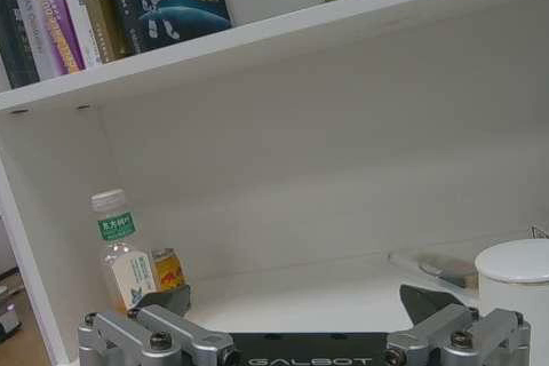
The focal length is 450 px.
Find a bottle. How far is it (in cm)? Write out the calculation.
Pixel: (129, 278)
Opposite edges: (100, 255), (141, 245)
Apparent span = √((141 - 100)² + (255 - 245)²) = 42 px
Real span ≈ 4.9 cm
Depth = focal length · real span / apparent span = 450 · 4.9 / 42 = 52.5 cm
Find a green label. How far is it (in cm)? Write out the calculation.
Pixel: (114, 229)
Opposite edges: (101, 232), (133, 222)
Apparent span = √((133 - 101)² + (232 - 222)²) = 34 px
Real span ≈ 3.8 cm
Depth = focal length · real span / apparent span = 450 · 3.8 / 34 = 50.3 cm
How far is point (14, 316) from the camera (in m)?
2.69
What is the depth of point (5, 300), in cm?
271.2
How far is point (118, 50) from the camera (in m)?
0.51
